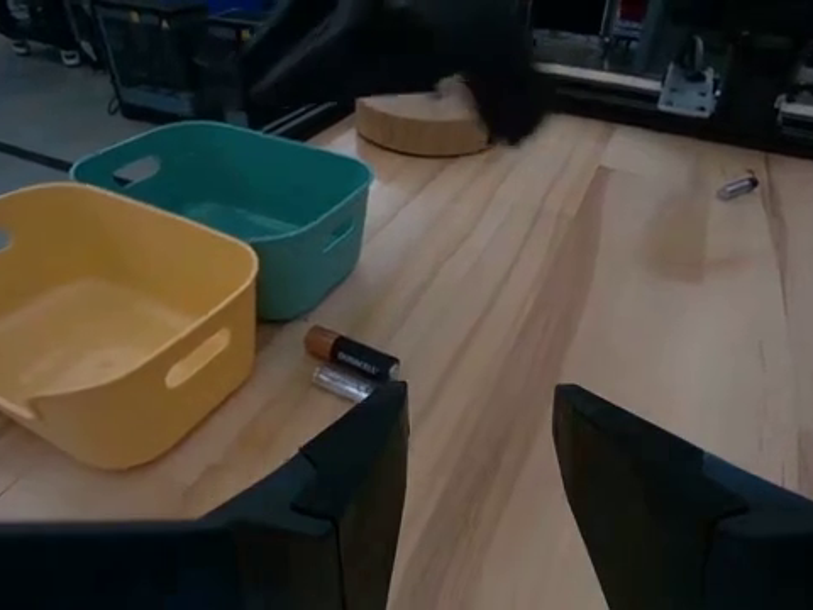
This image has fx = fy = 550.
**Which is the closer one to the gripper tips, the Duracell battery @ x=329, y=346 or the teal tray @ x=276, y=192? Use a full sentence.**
Relative to the fingertips, the closer of the Duracell battery @ x=329, y=346 and the teal tray @ x=276, y=192 is the Duracell battery.

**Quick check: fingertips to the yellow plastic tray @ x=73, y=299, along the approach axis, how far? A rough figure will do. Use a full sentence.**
The approach depth from the fingertips to the yellow plastic tray @ x=73, y=299 is about 19 centimetres.

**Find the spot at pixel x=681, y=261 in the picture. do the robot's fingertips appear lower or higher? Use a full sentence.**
The robot's fingertips are lower in the picture.

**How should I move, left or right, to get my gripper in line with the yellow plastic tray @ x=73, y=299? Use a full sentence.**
The yellow plastic tray @ x=73, y=299 is positioned to the gripper's left.

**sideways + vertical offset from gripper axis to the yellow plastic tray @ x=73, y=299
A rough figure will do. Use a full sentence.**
The alignment correction needed for the yellow plastic tray @ x=73, y=299 in the gripper frame is 21 centimetres to the left and 4 centimetres down.

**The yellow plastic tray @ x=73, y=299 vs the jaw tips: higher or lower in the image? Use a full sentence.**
The yellow plastic tray @ x=73, y=299 is higher in the image.

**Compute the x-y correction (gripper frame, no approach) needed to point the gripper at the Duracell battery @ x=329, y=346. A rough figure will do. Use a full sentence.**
In the gripper's own frame, pointing the fingers straight at the Duracell battery @ x=329, y=346 calls for a shift of 6 centimetres to the left and 5 centimetres down.

